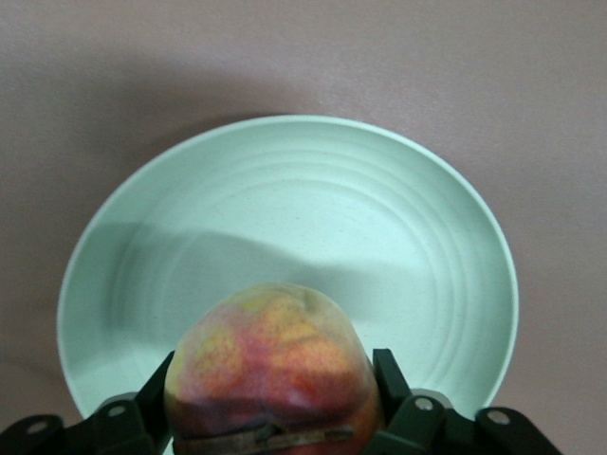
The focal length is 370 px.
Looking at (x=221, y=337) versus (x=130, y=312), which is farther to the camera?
(x=130, y=312)

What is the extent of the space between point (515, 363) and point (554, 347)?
0.025 meters

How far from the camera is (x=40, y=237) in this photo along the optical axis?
0.174 meters

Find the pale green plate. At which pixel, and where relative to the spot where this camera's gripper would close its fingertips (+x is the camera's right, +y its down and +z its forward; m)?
(416, 238), offset (0.066, -0.055, 0.019)

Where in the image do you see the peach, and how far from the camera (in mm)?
(270,369), 106 mm

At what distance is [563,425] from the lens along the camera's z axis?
0.781 ft

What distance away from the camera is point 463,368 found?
200 mm

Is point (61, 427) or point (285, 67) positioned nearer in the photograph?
point (61, 427)

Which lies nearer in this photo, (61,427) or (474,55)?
(61,427)

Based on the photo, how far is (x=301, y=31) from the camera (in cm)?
15.9

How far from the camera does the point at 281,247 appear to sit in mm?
182

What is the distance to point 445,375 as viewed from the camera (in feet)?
0.669

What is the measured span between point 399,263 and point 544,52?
121 millimetres

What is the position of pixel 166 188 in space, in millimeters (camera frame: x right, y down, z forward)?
(-61, -18, 159)

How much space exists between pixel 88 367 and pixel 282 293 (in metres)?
0.119

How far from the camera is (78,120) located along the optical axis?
16.1 cm

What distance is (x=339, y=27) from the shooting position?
0.160 metres

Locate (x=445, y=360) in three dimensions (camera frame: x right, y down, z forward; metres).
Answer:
(0.077, 0.073, 0.202)

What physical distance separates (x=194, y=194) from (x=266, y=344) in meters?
0.084
